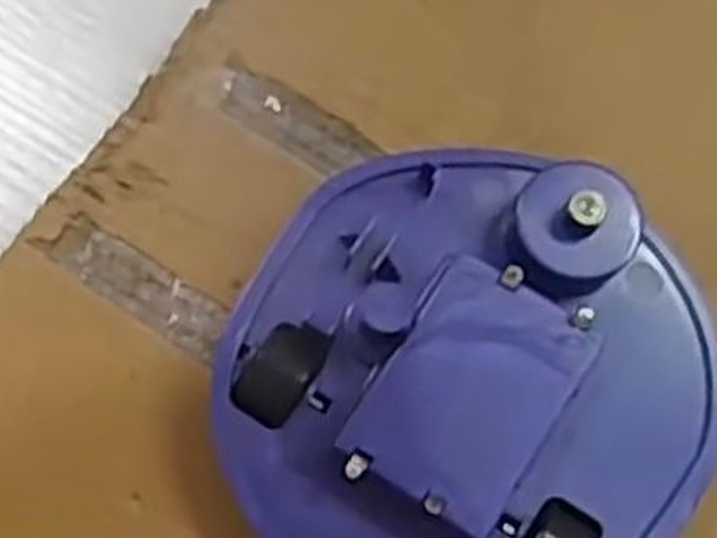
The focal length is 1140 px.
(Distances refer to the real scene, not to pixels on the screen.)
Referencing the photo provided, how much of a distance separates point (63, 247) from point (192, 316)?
0.036m

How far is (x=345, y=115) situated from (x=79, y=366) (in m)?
0.092

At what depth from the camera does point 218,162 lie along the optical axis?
0.938 feet

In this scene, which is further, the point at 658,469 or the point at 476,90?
the point at 476,90

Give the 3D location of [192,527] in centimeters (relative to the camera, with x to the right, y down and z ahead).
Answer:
(-3.9, 6.1, 26.2)

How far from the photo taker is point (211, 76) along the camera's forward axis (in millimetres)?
292

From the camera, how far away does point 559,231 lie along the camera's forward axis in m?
0.258

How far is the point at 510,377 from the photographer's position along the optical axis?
0.824 feet

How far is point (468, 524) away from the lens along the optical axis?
239mm

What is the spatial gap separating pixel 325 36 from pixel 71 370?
10.7 cm

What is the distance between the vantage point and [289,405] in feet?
0.829

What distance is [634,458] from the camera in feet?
0.843

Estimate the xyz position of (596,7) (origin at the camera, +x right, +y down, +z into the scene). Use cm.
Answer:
(5.8, -6.4, 29.4)

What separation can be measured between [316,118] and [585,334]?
0.287 ft

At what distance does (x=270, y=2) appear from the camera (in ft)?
0.976

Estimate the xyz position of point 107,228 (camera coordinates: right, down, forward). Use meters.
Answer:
(-0.063, -0.010, 0.279)

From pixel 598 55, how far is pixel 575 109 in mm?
14

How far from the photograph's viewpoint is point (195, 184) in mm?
284

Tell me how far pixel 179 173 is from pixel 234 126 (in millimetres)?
19

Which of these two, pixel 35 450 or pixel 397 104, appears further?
pixel 397 104

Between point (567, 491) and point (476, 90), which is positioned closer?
point (567, 491)
